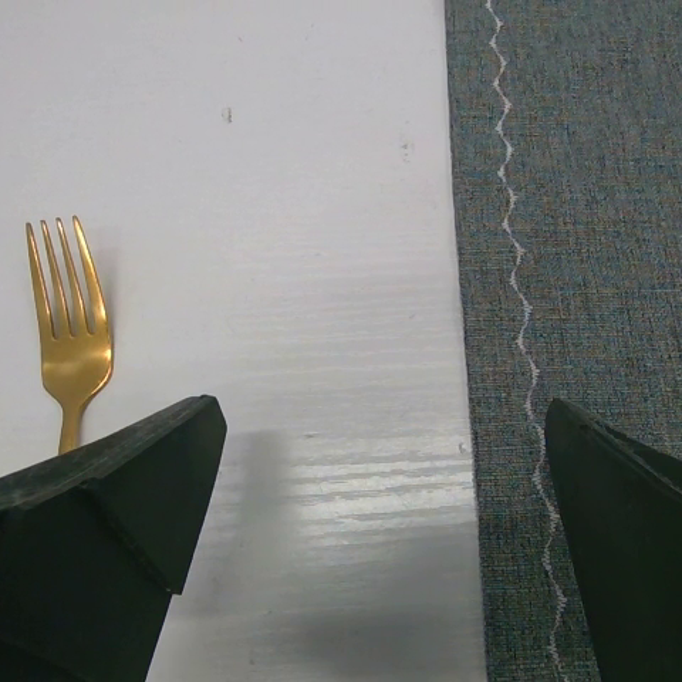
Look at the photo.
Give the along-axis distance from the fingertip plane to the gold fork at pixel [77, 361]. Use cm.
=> ~3.5 centimeters
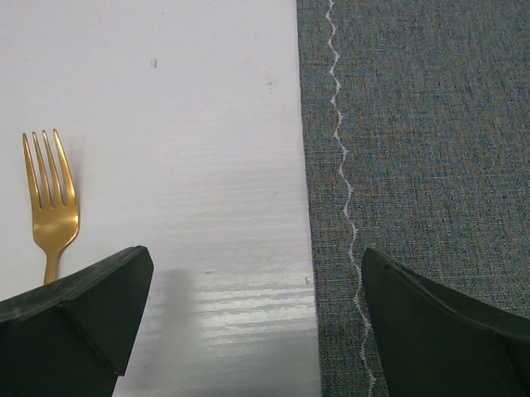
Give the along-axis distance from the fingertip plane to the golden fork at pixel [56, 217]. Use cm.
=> ~3.4 centimeters
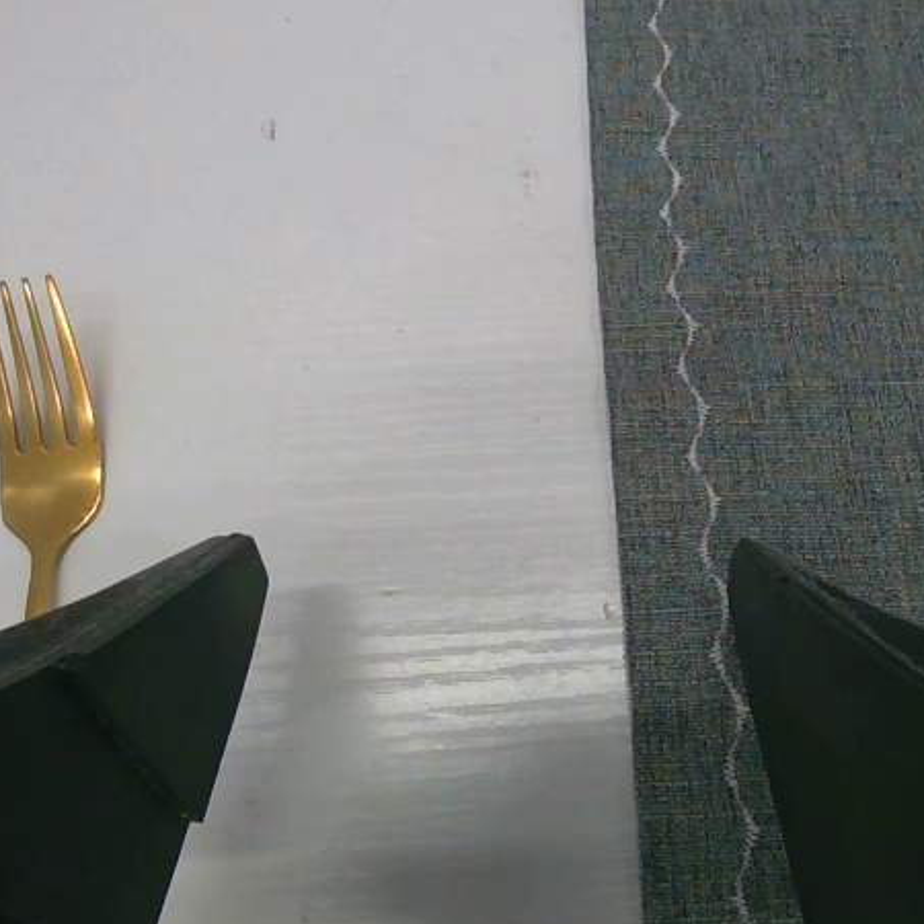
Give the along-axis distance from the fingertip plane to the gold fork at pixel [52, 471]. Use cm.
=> ~3.9 centimeters
